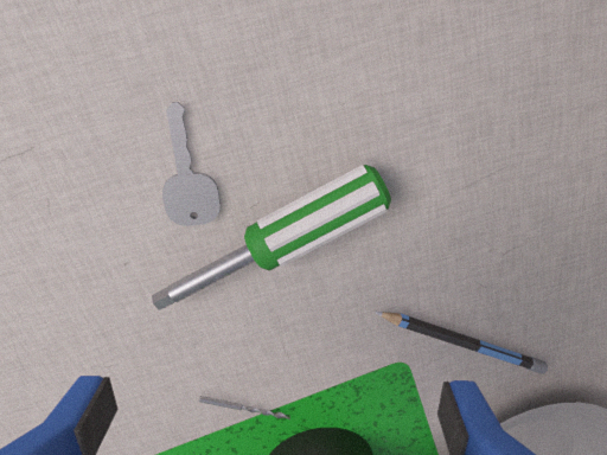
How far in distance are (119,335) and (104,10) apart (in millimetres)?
166

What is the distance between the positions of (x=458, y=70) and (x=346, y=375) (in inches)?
7.53

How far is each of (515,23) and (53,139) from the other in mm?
221

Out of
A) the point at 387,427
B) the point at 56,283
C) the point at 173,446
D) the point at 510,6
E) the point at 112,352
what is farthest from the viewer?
the point at 387,427

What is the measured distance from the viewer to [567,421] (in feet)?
1.05

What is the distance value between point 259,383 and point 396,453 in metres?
0.13

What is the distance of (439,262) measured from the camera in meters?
0.26

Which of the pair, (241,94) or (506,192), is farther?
(506,192)

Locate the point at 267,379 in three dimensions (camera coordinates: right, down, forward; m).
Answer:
(-0.023, 0.096, 0.272)

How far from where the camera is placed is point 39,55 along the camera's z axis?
18.3 cm

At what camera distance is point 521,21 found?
0.21 meters

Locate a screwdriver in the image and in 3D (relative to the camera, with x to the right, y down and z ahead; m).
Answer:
(293,230), at (-0.005, 0.001, 0.204)

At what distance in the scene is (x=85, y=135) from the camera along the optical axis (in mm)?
198

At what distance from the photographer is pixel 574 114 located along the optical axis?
0.23 m

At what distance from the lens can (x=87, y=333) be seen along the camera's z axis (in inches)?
9.47

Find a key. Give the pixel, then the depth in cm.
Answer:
(187,183), 21.0 cm

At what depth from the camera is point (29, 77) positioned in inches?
7.31

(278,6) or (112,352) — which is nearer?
(278,6)

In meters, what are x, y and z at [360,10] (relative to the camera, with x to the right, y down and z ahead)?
(0.026, -0.097, 0.194)

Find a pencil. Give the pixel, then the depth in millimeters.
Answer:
[465, 341], 272 millimeters
